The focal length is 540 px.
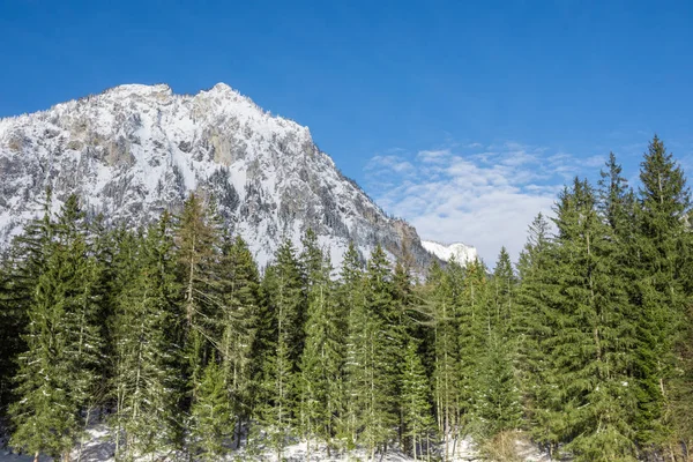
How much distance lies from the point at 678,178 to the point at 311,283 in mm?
35264

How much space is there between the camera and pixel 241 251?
4778 cm

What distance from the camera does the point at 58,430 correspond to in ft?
103

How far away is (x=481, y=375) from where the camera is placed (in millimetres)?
41812

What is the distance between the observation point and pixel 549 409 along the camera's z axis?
1261 inches

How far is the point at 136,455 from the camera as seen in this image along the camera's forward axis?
34.4 meters

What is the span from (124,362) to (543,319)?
27.5 meters

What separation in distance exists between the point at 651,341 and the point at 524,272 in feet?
66.8

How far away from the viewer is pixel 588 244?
1145 inches

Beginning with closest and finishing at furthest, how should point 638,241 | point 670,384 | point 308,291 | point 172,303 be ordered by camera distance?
1. point 670,384
2. point 638,241
3. point 172,303
4. point 308,291

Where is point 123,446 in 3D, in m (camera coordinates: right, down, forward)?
(-14.56, 14.03, 34.97)

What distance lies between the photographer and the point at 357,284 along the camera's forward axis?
48188 mm

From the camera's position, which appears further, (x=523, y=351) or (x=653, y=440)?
(x=523, y=351)

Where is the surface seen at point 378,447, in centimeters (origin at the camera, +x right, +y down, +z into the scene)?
(273, 1860, 4609)

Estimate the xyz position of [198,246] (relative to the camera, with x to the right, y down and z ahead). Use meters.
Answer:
(-10.62, 1.12, 38.41)

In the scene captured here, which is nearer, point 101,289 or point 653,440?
point 653,440

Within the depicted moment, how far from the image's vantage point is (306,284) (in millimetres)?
55531

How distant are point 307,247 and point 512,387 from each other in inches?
1017

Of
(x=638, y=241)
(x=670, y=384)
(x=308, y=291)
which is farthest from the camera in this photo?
(x=308, y=291)

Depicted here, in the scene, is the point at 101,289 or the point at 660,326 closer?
the point at 660,326

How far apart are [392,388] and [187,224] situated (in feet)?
67.4

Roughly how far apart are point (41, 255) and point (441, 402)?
3596 centimetres

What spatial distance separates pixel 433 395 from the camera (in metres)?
49.8
